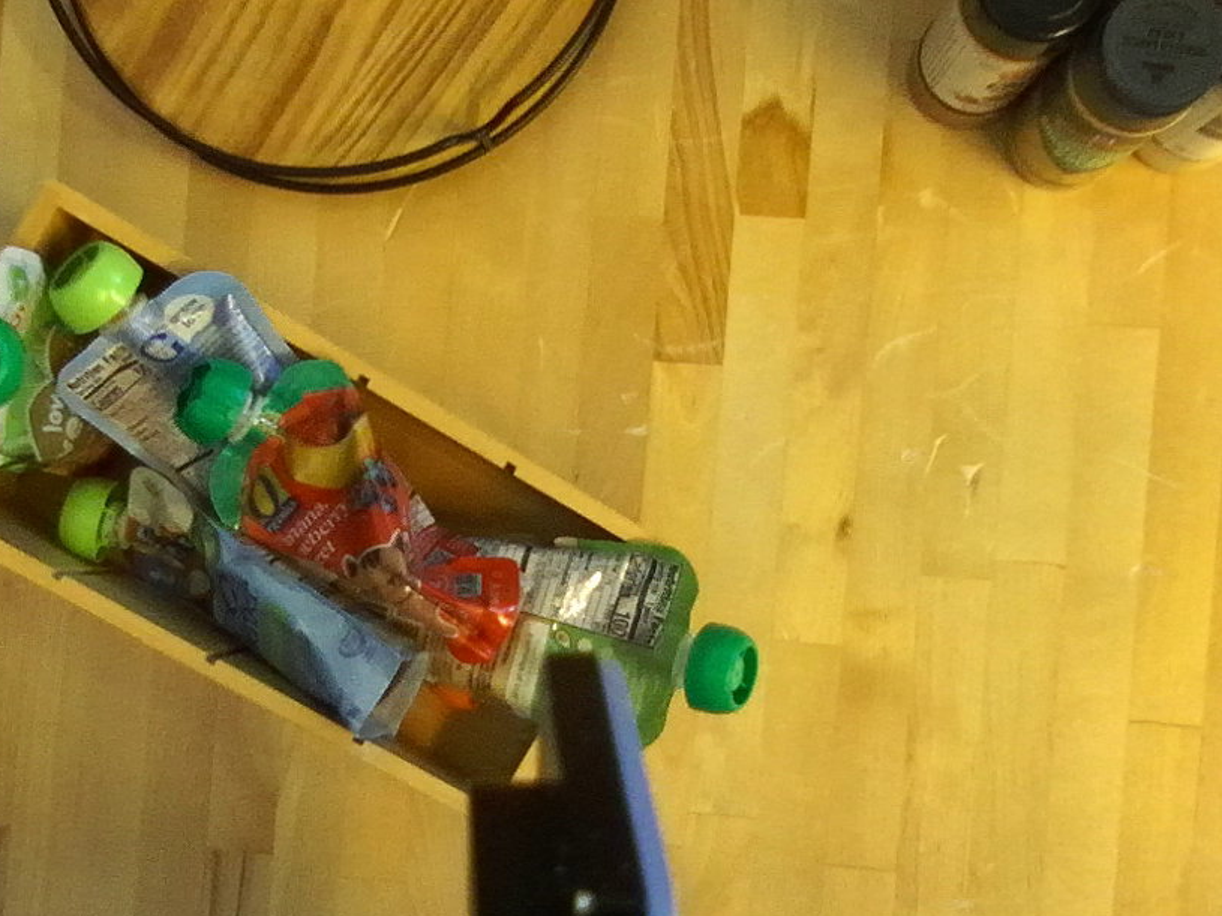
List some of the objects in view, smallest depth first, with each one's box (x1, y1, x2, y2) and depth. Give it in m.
1. food pouch: [207, 361, 522, 664]; 0.552 m
2. food pouch: [207, 526, 429, 741]; 0.563 m
3. food pouch: [48, 243, 295, 496]; 0.571 m

